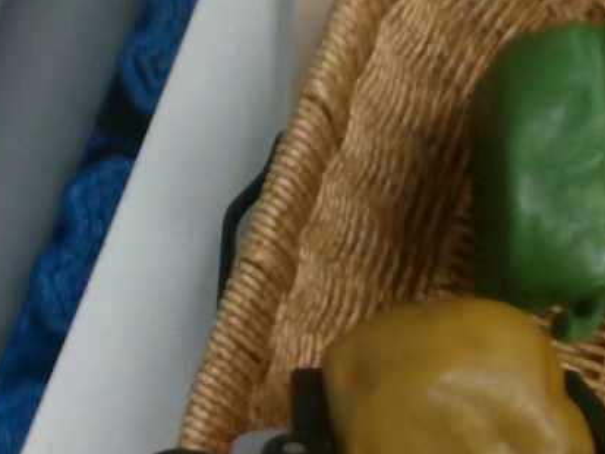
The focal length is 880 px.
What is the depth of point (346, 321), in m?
0.265
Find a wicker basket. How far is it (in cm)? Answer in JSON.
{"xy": [361, 232], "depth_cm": 26.4}
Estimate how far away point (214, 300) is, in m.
0.316
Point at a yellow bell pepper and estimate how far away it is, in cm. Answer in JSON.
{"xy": [454, 415], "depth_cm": 14.3}
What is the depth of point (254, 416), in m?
0.240
